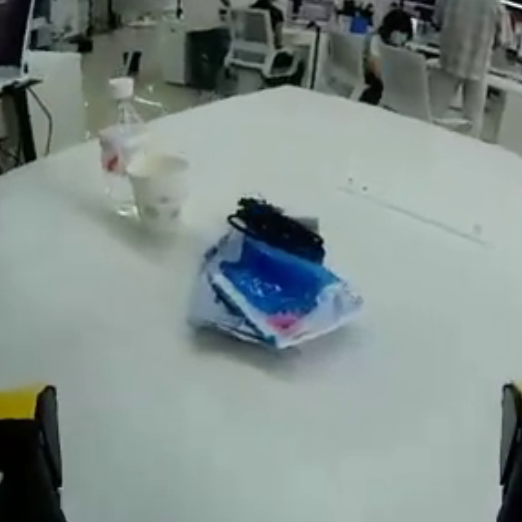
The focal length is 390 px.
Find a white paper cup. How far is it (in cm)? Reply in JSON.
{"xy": [157, 176], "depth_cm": 40.9}
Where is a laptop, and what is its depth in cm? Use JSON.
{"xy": [0, 4], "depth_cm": 57.3}
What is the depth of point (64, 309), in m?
0.333
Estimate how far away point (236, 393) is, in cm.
28.5
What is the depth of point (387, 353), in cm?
33.2
